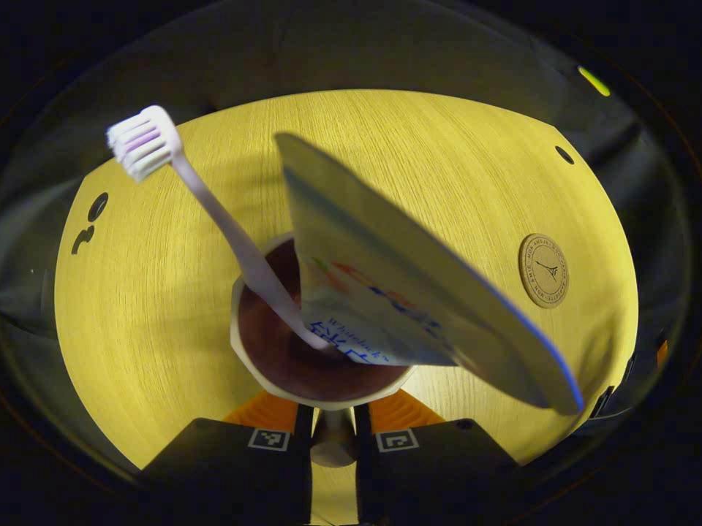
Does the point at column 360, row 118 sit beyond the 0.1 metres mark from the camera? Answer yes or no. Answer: yes
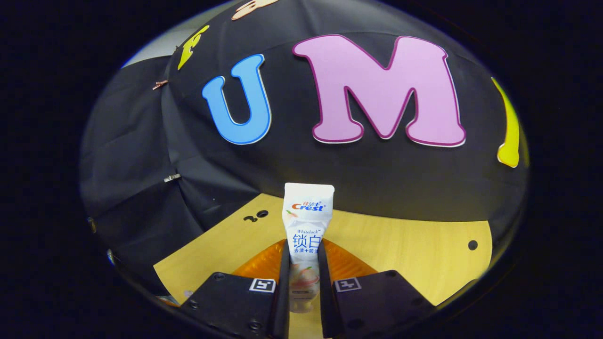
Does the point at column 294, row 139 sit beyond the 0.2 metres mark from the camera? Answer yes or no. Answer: yes
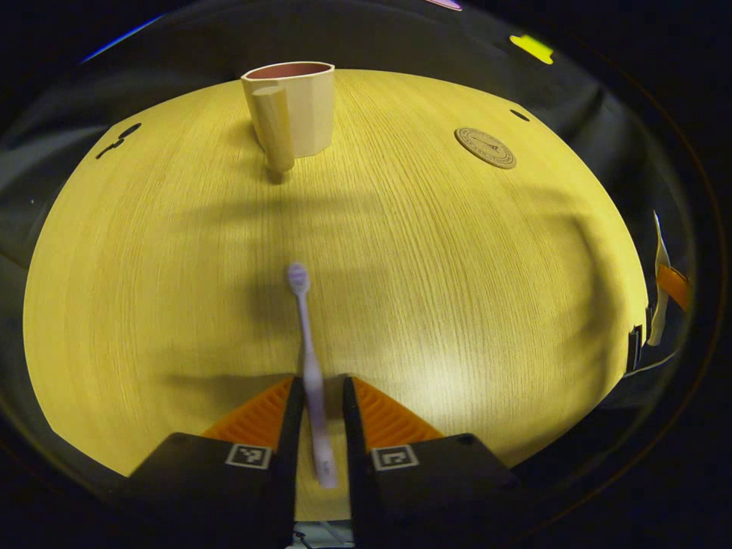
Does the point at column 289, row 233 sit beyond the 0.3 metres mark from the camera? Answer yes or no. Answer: no
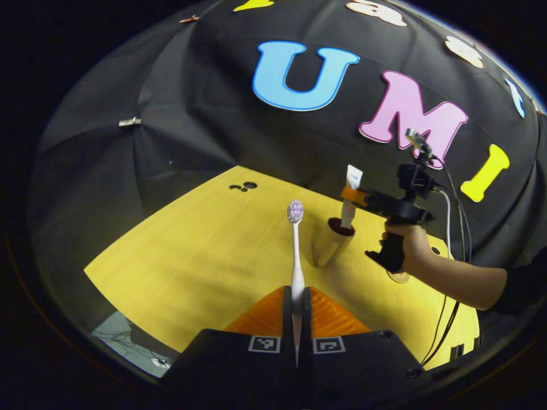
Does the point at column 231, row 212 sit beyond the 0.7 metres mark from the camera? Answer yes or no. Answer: no
